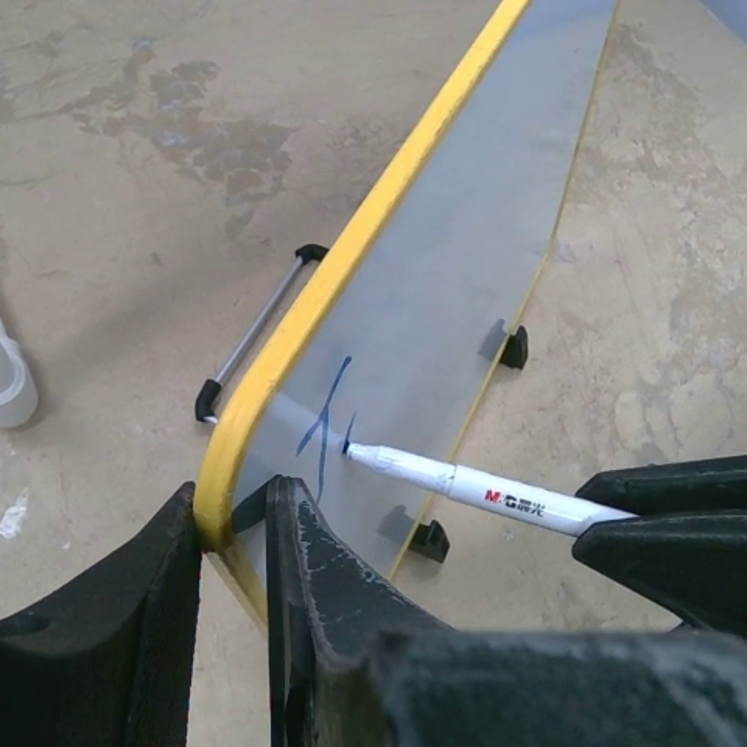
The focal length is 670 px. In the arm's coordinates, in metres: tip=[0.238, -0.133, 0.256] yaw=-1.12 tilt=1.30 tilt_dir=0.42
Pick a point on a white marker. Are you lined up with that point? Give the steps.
White marker: pixel (470, 486)
Going straight down, the gripper lands at: (245, 489)
Offset right in the image ~ 0.061 m
Offset up in the image ~ 0.009 m
Image right, in the arm's axes = (cos(yaw), sin(yaw)) = (cos(-1.12), sin(-1.12)) = (0.436, -0.900)
Image up, in the arm's axes = (-sin(yaw), cos(yaw)) = (0.900, 0.436)
Move = offset right * image right + offset up * image up = 0.061 * (0.436, -0.900) + 0.009 * (0.900, 0.436) = (0.035, -0.051) m
New position = tip + move = (0.238, -0.133) + (0.035, -0.051) = (0.273, -0.184) m
Length of the move = sqrt(0.035**2 + (-0.051)**2) = 0.062 m
Lined up (within 0.02 m)? 0.062 >= 0.02, so no
